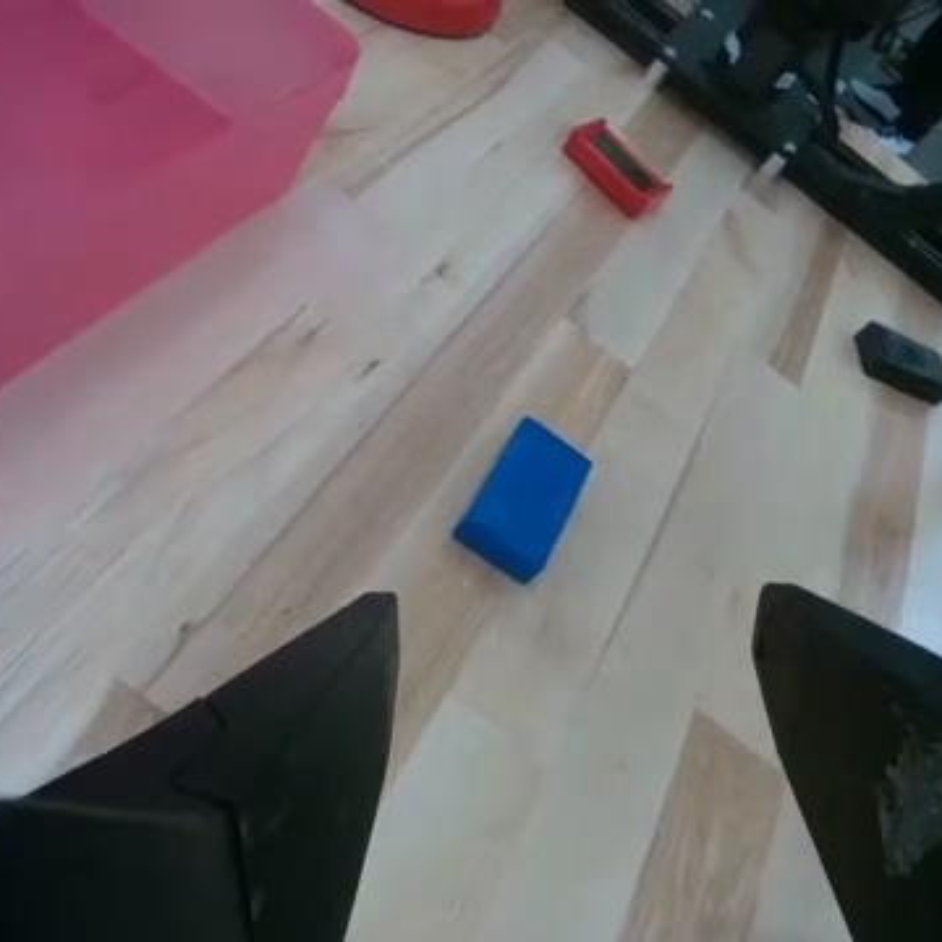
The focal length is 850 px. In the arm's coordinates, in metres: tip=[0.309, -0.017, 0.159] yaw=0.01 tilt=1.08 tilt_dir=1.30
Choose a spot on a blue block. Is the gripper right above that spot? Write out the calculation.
Blue block: pixel (519, 511)
Spot straight below the gripper: (263, 899)
Error right in the picture ≈ 0.067 m
Error up in the picture ≈ 0.138 m
Picture right, in the arm's axes = (cos(yaw), sin(yaw)) = (cos(0.01), sin(0.01)) = (1.000, 0.010)
Picture up, in the arm's axes = (-sin(yaw), cos(yaw)) = (-0.010, 1.000)
Move = error right · picture right + error up · picture up = 0.067 · (1.000, 0.010) + 0.138 · (-0.010, 1.000) = (0.066, 0.139) m
Target = tip + move = (0.309, -0.017) + (0.066, 0.139) = (0.375, 0.122) m
Length of the move = √(0.066² + 0.139²) = 0.154 m
Lined up (within 0.02 m)? 0.154 ≥ 0.02, so no
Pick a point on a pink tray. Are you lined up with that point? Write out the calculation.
Pink tray: pixel (119, 116)
Spot straight below the gripper: (263, 899)
Error right in the picture ≈ -0.119 m
Error up in the picture ≈ 0.290 m
Picture right, in the arm's axes = (cos(yaw), sin(yaw)) = (cos(0.01), sin(0.01)) = (1.000, 0.010)
Picture up, in the arm's axes = (-sin(yaw), cos(yaw)) = (-0.010, 1.000)
Move = error right · picture right + error up · picture up = -0.119 · (1.000, 0.010) + 0.290 · (-0.010, 1.000) = (-0.122, 0.289) m
Target = tip + move = (0.309, -0.017) + (-0.122, 0.289) = (0.187, 0.272) m
Length of the move = √((-0.122)² + 0.289²) = 0.314 m
Lined up (within 0.02 m)? 0.314 ≥ 0.02, so no
